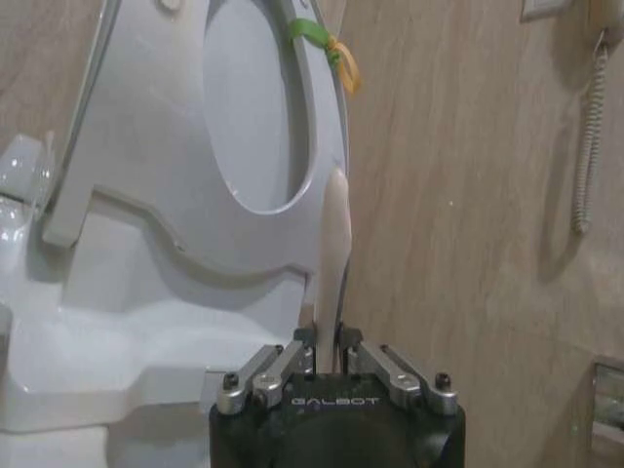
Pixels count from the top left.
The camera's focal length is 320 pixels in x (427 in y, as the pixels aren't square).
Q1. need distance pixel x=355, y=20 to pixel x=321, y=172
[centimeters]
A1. 76.6 cm or so.

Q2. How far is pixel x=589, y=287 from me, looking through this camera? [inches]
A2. 22.4 in from the camera.

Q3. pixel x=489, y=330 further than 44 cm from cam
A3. Yes.

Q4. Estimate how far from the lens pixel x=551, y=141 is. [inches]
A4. I'd say 25.7 in.

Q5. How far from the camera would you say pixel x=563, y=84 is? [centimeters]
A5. 66.0 cm from the camera.

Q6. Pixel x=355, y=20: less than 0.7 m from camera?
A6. No.

